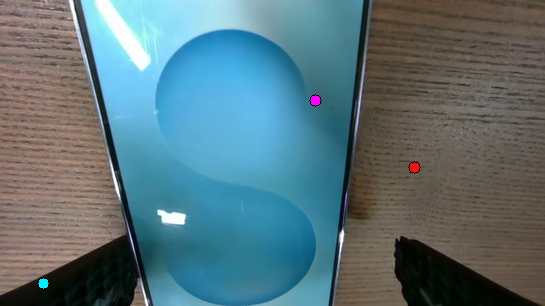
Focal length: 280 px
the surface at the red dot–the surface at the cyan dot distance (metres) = 0.11
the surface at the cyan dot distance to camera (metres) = 0.06
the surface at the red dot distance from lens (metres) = 0.10
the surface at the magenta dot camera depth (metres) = 0.08
